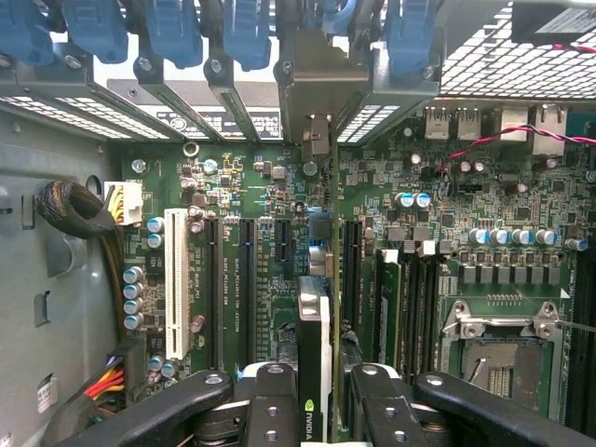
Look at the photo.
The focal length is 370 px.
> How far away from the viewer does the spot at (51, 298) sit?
The depth is 16.5 cm.
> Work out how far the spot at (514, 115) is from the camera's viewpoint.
About 18.8 cm from the camera.
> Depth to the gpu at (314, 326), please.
Roughly 12.9 cm from the viewpoint.
